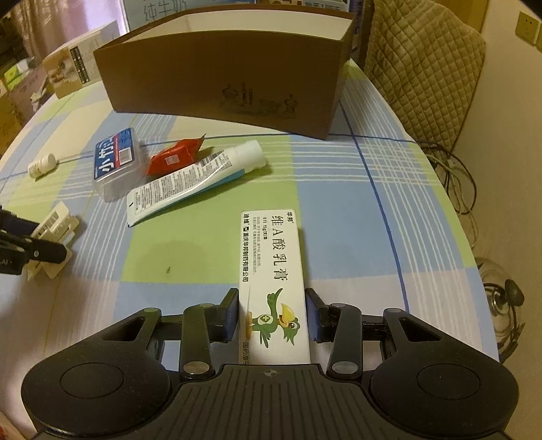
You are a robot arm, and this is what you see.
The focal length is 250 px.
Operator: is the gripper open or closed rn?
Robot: Closed on an object
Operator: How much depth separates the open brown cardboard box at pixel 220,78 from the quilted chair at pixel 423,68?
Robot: About 0.254 m.
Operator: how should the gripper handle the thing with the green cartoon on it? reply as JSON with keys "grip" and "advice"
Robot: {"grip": "gentle, from both sides", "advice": "keep it steady and don't squeeze hard enough to crush it"}
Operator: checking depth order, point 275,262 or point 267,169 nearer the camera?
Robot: Point 275,262.
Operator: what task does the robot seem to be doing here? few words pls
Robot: Picking up small packages, maybe to box them
